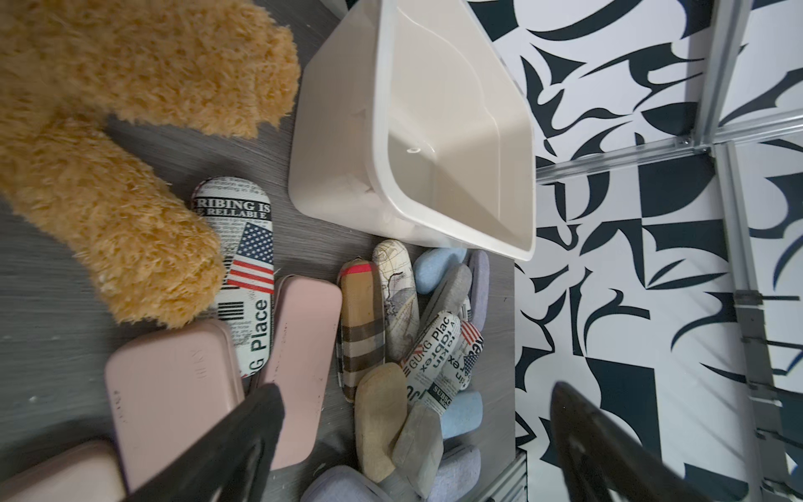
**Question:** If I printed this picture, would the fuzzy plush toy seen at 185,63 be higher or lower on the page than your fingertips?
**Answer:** higher

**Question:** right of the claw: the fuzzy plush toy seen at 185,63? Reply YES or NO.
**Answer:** NO

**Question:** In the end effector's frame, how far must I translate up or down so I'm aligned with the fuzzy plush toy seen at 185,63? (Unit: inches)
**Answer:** 3.9 in up

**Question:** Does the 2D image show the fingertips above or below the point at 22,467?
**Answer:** above

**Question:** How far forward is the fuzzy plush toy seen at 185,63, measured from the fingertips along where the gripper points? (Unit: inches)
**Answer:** 4.1 in

